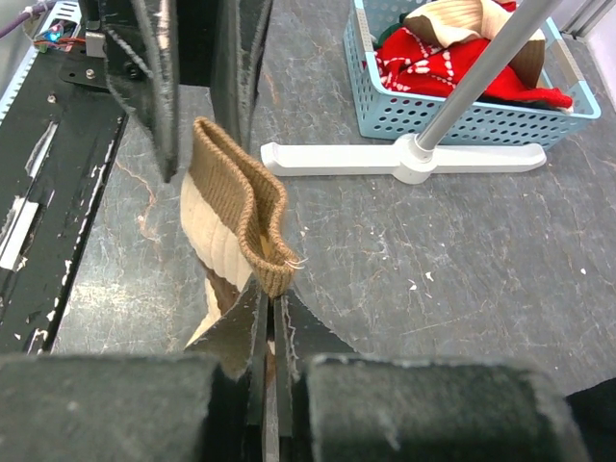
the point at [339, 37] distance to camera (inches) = 24.2
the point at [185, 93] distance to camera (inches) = 19.5
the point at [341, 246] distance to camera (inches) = 17.6
